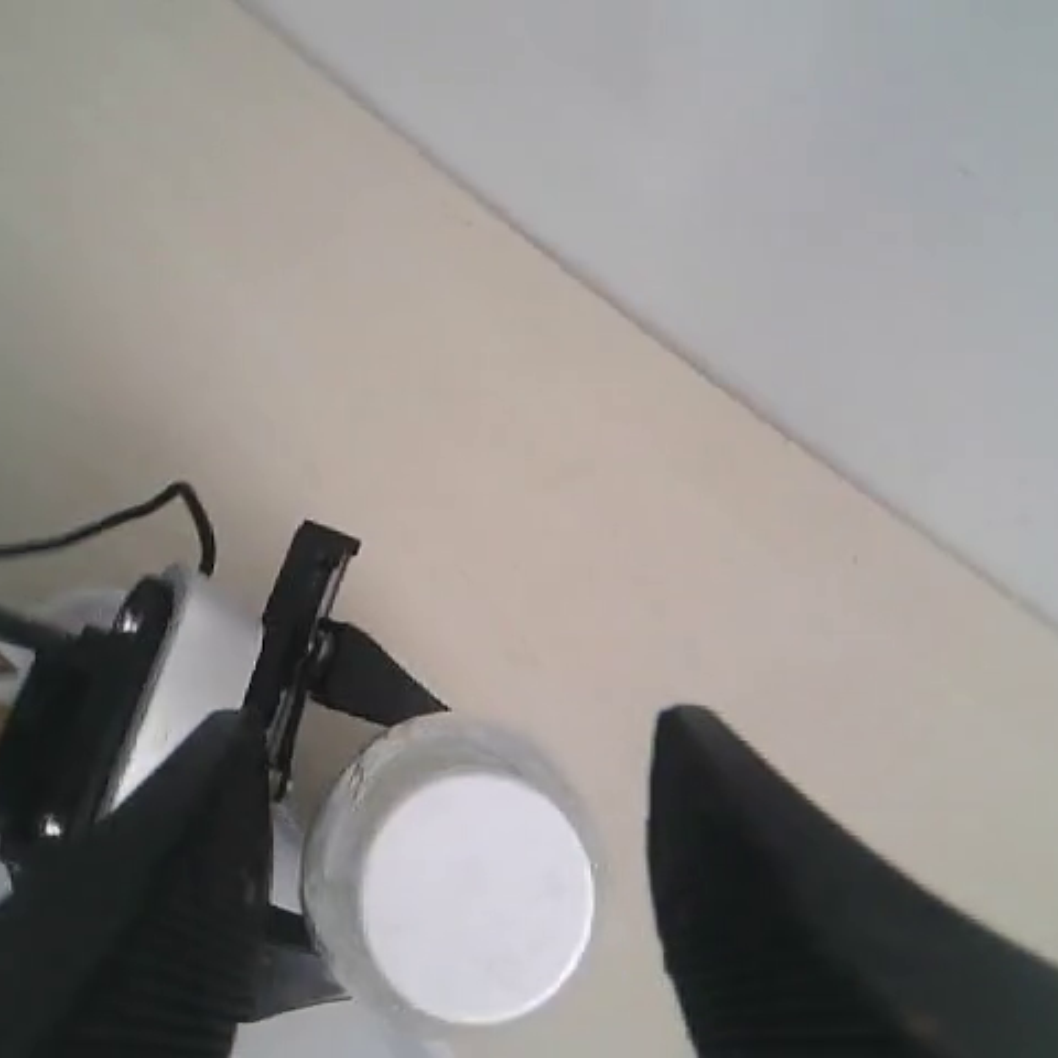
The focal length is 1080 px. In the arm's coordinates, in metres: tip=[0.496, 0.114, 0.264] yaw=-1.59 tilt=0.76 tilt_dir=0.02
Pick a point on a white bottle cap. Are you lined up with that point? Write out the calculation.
White bottle cap: at (477, 871)
Where the gripper would land if lowered vertically: (464, 834)
Gap right in the image ≈ 0.002 m
Gap up in the image ≈ -0.005 m
Image right, in the arm's axes = (cos(yaw), sin(yaw)) = (cos(-1.59), sin(-1.59)) = (-0.019, -1.000)
Image up, in the arm's axes = (-sin(yaw), cos(yaw)) = (1.000, -0.019)
Move = gap right × image right + gap up × image up = 0.002 × (-0.019, -1.000) + (-0.005) × (1.000, -0.019) = (-0.005, -0.002) m
Target = tip + move = (0.496, 0.114) + (-0.005, -0.002) = (0.491, 0.112) m
Distance to move = √((-0.005)² + (-0.002)²) = 0.005 m
Lined up (within 0.02 m)? 0.005 < 0.02, so yes
